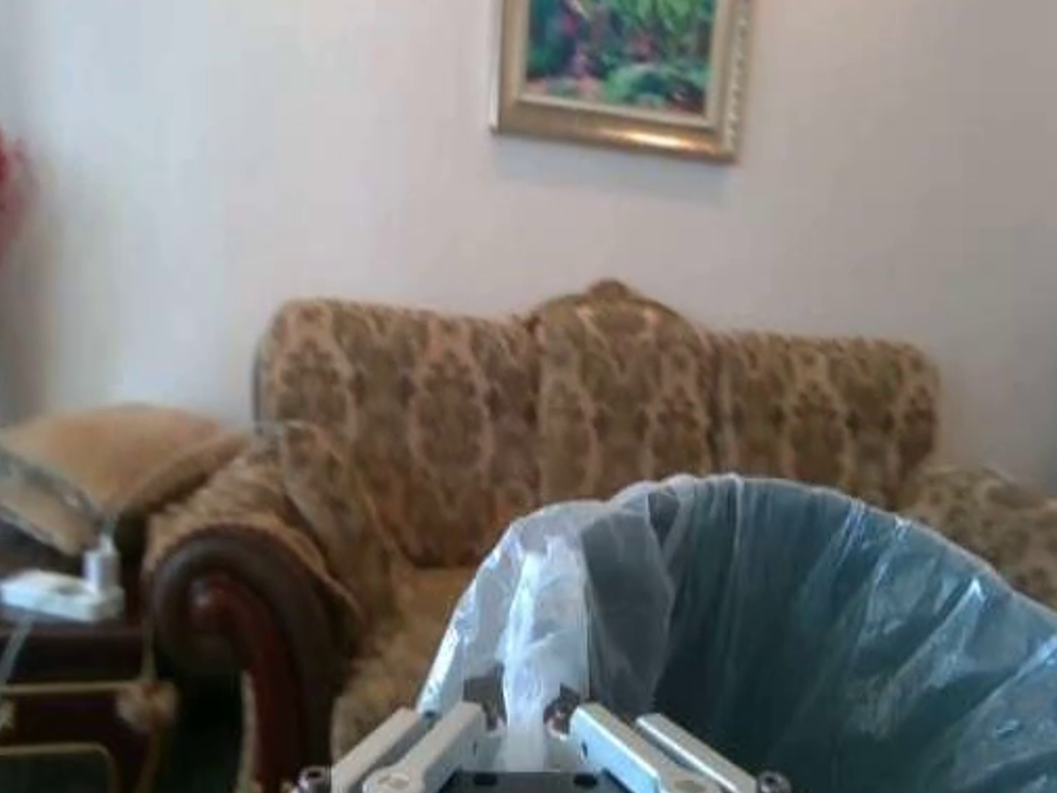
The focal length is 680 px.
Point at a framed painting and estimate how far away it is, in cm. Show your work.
Position in the image: (623, 51)
Opposite edges: (499, 46), (746, 60)
Apparent size = sqrt((746 - 499)^2 + (60 - 46)^2) = 247 px
Actual size ≈ 78.1 cm
Distance from the camera = focal length * actual size / apparent size = 680 * 78.1 / 247 = 215.0 cm
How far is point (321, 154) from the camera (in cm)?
193.5
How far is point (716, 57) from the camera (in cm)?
209.7
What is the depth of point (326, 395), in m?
1.710
